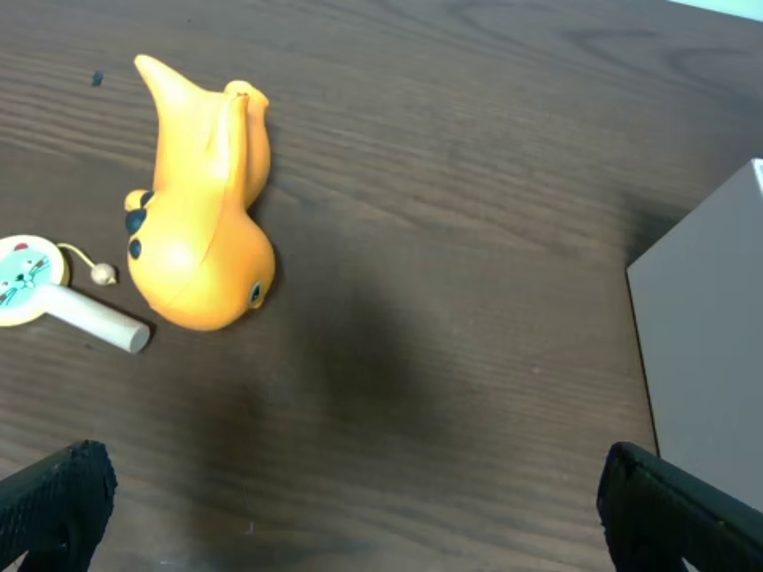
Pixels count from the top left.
Test item: indicate whether the yellow duck toy at pixel (x=202, y=253) is located left or right of the gripper.
(A) left
(B) right

A

Test item: indicate whether the small round rattle at pixel (x=15, y=275) is located left or right of the gripper.
(A) left
(B) right

A

For this image, determine the depth of the small round rattle at pixel (x=15, y=275).
(A) 10.2 cm
(B) 41.6 cm
(C) 16.3 cm
(D) 26.0 cm

D

